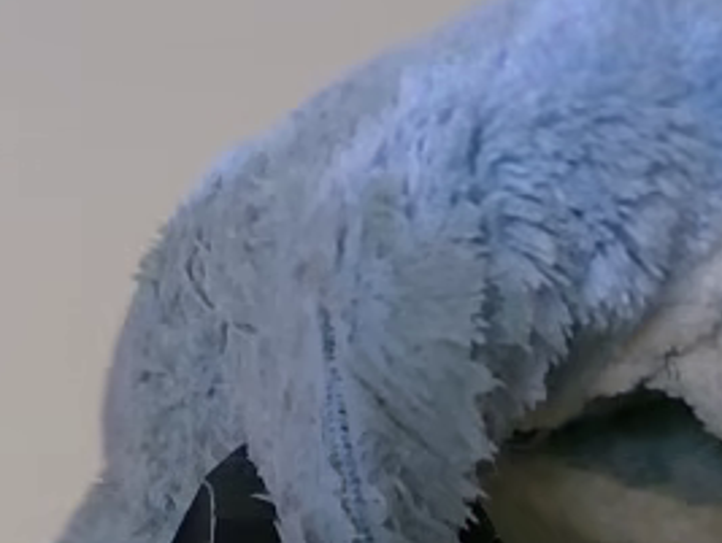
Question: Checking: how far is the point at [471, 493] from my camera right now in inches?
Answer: approximately 3.8 inches

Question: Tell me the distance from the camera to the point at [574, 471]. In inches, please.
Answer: approximately 6.0 inches

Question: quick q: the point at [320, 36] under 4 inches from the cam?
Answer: no

